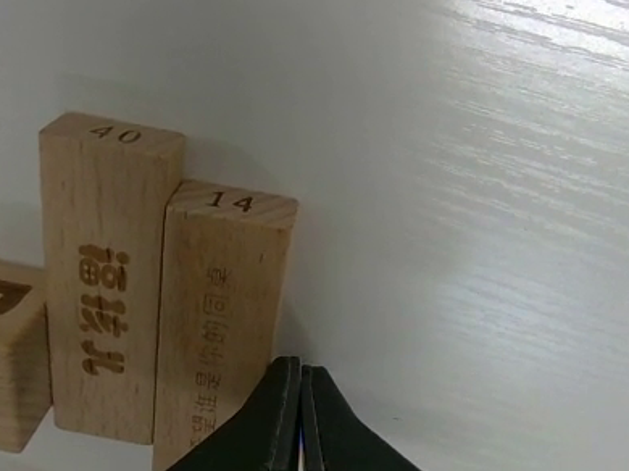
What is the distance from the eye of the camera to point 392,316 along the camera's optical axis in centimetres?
14.4

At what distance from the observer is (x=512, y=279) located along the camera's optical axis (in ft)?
0.452

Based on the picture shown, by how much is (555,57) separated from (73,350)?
113 millimetres

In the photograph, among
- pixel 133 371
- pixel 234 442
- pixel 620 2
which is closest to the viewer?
pixel 234 442

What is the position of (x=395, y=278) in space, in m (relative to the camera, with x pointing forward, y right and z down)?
(0.139, 0.018, 0.010)

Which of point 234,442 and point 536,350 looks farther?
point 536,350

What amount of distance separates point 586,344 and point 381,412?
51mm

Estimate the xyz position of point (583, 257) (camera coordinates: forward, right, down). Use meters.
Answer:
(0.134, 0.057, 0.005)

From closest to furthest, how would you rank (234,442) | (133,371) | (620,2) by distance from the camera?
(234,442)
(620,2)
(133,371)

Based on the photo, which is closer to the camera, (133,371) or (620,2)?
(620,2)

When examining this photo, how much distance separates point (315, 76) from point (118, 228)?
0.155 ft

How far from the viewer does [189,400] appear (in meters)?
0.136

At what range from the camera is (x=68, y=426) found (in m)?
0.143

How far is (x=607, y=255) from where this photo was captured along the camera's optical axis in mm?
134

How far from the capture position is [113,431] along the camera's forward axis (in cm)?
14.2

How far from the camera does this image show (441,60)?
0.119 m

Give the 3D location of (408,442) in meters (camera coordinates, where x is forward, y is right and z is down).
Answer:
(0.160, 0.024, 0.053)

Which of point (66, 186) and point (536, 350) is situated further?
point (536, 350)

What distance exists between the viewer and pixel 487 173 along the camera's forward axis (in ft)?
0.419

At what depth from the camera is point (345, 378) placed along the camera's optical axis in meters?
0.152

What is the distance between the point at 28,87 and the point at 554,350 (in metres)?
0.126

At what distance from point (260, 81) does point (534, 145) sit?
5.4 centimetres

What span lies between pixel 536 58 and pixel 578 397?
81 millimetres
